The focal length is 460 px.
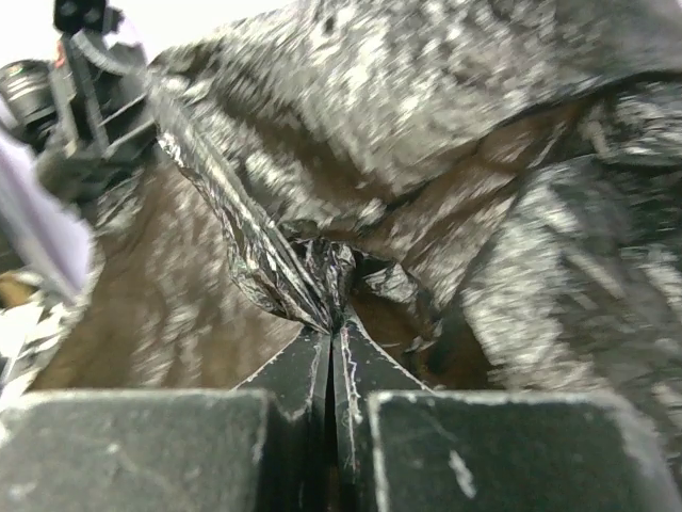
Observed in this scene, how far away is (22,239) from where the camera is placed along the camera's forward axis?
517mm

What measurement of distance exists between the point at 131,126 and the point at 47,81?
0.141 m

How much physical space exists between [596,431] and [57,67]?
0.403 metres

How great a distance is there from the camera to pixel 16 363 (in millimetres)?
642

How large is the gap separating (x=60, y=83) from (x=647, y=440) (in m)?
0.397

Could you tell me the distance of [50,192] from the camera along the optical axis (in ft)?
1.297

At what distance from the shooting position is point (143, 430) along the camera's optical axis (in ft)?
0.106

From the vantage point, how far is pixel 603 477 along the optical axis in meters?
0.030

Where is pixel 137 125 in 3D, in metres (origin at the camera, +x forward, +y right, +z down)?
(0.318, -0.141, -0.091)

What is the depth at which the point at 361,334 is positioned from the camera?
0.111m

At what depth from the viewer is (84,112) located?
33.2 centimetres

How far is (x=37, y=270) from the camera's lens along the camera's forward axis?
0.558m

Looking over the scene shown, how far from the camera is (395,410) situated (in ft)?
0.109

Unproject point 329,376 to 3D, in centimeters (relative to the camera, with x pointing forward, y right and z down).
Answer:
(8.9, -0.2, 2.3)

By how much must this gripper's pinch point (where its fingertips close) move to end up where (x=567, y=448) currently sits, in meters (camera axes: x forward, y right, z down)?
(-0.118, 0.018, -0.004)

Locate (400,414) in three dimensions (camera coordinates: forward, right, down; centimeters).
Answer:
(3.3, 0.4, 1.1)

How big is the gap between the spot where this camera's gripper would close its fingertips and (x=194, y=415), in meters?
0.117

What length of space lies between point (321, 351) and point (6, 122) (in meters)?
0.427
